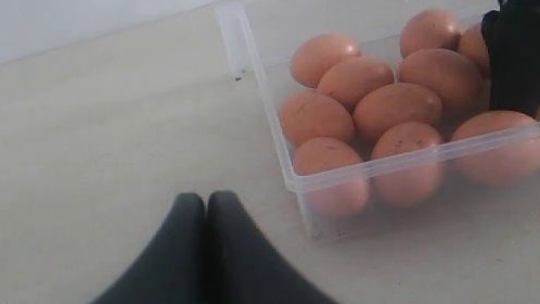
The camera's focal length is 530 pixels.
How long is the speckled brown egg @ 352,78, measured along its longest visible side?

~44 mm.

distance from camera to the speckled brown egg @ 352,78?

~370 mm.

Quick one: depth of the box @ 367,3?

~463 mm.

